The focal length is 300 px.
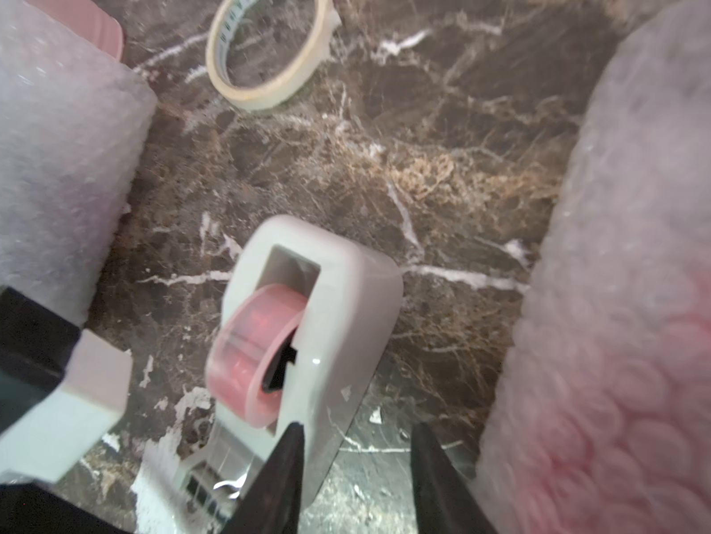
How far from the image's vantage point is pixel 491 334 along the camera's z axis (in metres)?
0.124

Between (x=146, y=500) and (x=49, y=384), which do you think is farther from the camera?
(x=146, y=500)

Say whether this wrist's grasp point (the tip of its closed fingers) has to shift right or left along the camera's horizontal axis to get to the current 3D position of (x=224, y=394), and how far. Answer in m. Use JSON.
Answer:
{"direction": "left", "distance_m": 0.044}

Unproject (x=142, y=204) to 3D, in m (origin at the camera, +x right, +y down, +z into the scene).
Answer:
(-0.158, -0.043, 0.221)

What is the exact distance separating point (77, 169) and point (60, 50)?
0.198ft

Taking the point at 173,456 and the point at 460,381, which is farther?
the point at 173,456

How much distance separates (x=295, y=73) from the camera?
0.174 meters

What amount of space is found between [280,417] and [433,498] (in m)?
0.055

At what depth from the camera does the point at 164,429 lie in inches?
7.10

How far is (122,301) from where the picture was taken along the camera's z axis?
0.212 m

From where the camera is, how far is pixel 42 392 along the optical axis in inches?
3.16

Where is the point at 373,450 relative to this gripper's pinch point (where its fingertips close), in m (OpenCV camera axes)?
(0.008, 0.026, 0.039)

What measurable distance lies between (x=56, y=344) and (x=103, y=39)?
28.4 centimetres

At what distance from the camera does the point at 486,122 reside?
13.8 cm

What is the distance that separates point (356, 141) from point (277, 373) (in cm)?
11.7

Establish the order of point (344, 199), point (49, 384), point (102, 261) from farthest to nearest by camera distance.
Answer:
point (102, 261) → point (344, 199) → point (49, 384)

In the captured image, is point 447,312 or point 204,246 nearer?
point 447,312

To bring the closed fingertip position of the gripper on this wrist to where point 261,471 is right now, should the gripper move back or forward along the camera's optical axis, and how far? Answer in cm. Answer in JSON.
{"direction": "back", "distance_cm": 2.3}

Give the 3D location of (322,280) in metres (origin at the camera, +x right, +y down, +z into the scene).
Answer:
(-0.011, 0.004, 0.101)

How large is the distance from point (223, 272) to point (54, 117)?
126 mm

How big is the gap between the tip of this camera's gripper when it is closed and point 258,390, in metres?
0.035

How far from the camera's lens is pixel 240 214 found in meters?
0.184

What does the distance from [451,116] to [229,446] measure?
0.171m

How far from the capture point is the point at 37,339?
8.5 cm

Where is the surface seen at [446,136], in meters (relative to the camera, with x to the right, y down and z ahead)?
(0.044, -0.058, 0.144)

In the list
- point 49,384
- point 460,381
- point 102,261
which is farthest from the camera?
point 102,261

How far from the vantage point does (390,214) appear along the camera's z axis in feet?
0.485
